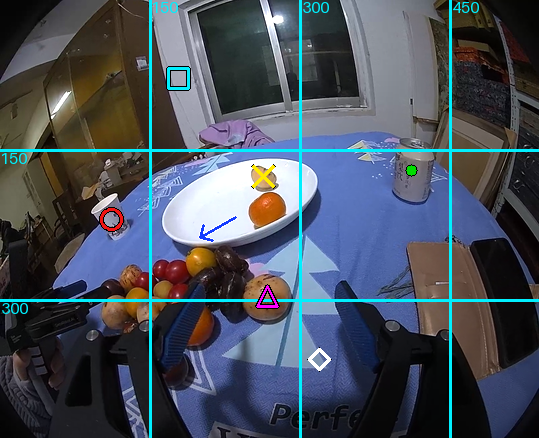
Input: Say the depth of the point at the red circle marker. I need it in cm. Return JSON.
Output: {"result_cm": 33.1}
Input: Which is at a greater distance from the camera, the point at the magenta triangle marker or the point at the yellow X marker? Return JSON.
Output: {"result": "point at the yellow X marker"}
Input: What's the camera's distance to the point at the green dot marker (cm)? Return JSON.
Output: {"result_cm": 23.4}
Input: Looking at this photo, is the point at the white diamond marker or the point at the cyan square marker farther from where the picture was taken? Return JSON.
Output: {"result": "point at the cyan square marker"}
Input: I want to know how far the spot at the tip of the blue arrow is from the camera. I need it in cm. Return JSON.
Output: {"result_cm": 28.5}
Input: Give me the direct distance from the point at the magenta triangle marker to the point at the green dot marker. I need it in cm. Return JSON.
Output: {"result_cm": 25.4}
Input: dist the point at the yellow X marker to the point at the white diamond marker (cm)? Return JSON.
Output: {"result_cm": 28.4}
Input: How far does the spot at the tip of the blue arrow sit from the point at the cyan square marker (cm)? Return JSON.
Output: {"result_cm": 144.5}
